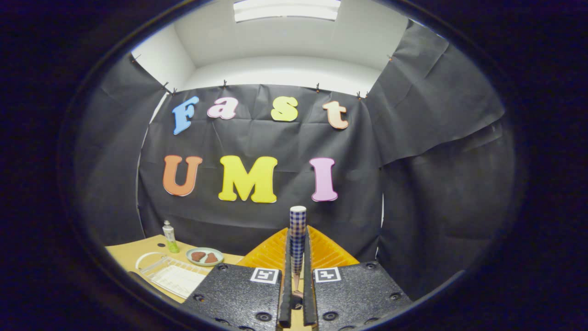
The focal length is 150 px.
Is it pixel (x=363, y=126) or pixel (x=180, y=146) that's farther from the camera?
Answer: pixel (x=363, y=126)
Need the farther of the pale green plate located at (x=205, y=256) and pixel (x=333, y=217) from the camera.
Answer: pixel (x=333, y=217)
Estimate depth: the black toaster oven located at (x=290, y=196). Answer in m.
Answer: No black toaster oven in this image.
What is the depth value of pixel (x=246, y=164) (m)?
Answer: 0.836
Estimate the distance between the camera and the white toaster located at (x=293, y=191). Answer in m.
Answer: Can't see any white toaster.
